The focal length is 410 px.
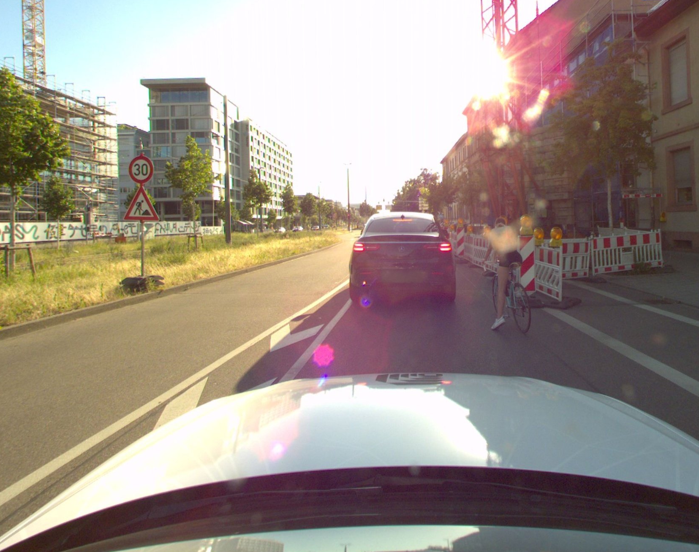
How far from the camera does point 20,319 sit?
22.6 feet

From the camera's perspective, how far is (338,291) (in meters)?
9.17

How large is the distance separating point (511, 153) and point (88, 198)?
68.6 metres

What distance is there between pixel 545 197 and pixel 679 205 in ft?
14.8

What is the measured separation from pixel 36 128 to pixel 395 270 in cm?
1066

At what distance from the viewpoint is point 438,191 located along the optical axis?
42.1m

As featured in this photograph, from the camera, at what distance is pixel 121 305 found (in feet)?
27.6

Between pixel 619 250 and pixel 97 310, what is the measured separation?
1271 cm

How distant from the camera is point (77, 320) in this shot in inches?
285

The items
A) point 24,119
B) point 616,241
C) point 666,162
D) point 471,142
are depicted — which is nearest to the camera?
point 616,241

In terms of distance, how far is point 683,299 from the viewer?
695 centimetres

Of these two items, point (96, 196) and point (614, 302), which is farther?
point (96, 196)

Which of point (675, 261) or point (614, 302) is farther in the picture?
point (675, 261)

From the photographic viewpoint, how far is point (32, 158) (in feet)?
38.9

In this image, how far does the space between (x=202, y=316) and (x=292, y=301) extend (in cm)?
172

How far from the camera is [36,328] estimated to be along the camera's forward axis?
6765 millimetres

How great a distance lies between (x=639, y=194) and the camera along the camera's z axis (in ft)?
43.9

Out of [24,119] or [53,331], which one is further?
[24,119]

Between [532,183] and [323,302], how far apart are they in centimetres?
1065

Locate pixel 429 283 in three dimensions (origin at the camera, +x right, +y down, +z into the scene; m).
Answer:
(1.41, 0.11, 6.99)

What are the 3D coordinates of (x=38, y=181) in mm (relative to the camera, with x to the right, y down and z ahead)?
(-8358, -2650, 12182)

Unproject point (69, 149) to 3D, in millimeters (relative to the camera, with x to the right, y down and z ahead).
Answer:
(-7866, -3660, 12510)

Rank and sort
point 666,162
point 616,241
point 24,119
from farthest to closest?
point 666,162, point 24,119, point 616,241
